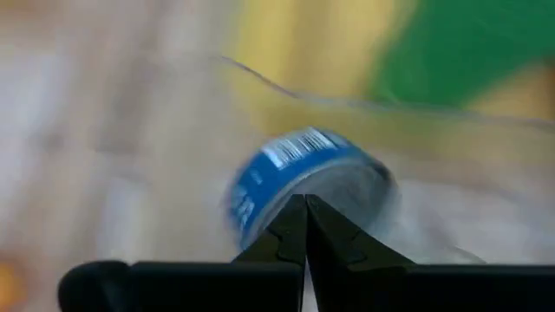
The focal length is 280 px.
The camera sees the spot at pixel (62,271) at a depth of 18 centimeters.
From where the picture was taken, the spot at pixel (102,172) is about 20 centimeters away.
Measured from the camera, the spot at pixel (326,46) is 24 centimeters away.
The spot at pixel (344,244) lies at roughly 7 centimeters from the camera.
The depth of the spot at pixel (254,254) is 6 centimeters.
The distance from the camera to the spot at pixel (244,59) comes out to 23 centimeters.
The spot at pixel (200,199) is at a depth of 20 centimeters.
